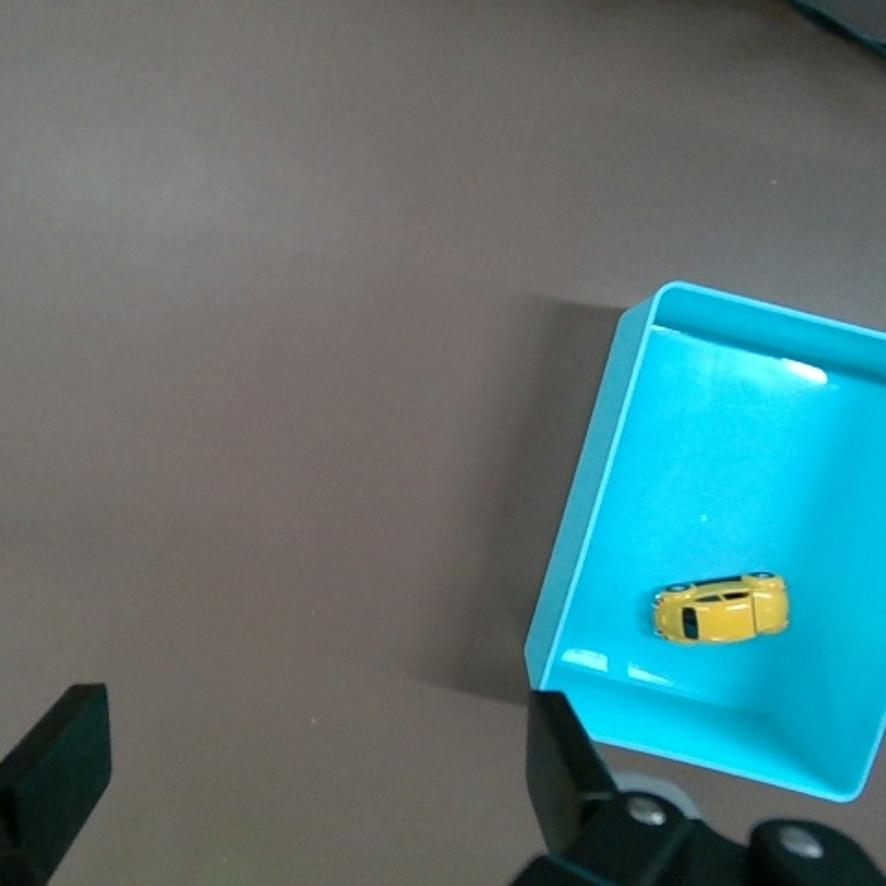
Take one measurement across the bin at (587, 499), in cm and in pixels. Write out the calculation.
Actual size ≈ 32.0 cm
Opposite edges: (689, 762), (819, 317)
Size in pixels = √((819 − 689)² + (762 − 317)²) = 464 px
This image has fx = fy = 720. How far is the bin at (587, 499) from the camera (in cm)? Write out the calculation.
Depth = focal length × actual size / size in pixels = 720 × 32.0 / 464 = 49.7 cm
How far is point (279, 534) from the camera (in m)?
0.599
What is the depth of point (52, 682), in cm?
62.4
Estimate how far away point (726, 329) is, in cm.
54.5
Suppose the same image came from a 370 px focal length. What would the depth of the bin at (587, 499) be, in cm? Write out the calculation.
Depth = focal length × actual size / size in pixels = 370 × 32.0 / 464 = 25.5 cm
